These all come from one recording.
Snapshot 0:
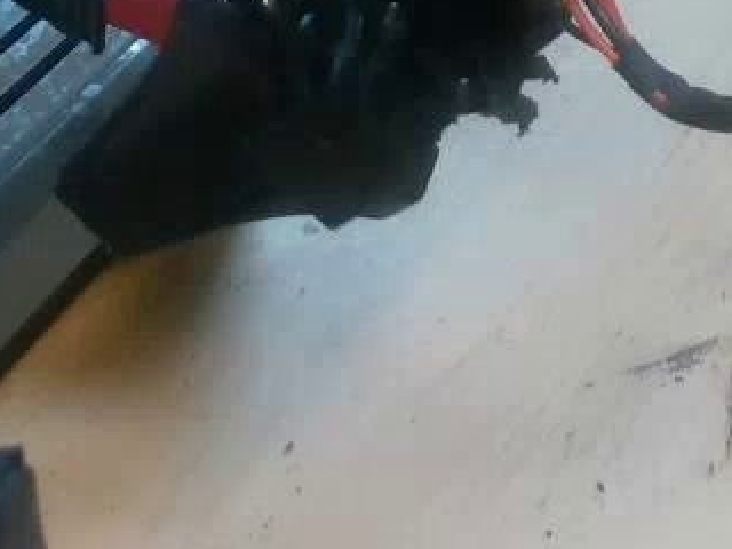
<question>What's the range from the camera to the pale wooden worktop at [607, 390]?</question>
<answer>Depth: 40.3 centimetres.</answer>
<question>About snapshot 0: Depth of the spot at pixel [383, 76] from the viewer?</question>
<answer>Roughly 25.4 centimetres from the viewpoint.</answer>
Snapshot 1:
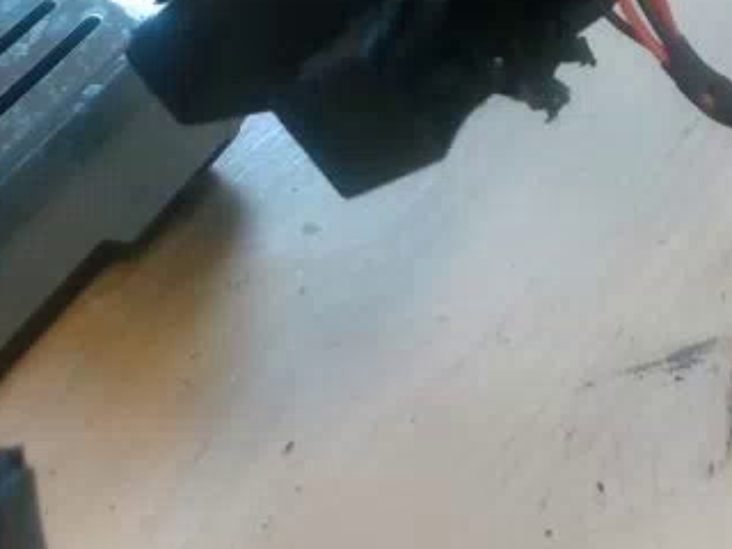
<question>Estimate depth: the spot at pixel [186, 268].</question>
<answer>It's about 42.5 centimetres away.</answer>
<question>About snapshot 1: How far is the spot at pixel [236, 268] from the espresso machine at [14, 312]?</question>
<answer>I'd say 7.7 centimetres.</answer>
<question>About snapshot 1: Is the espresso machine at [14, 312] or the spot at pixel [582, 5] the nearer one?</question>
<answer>Should be the spot at pixel [582, 5].</answer>
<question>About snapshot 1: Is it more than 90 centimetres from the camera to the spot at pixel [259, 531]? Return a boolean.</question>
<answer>False</answer>
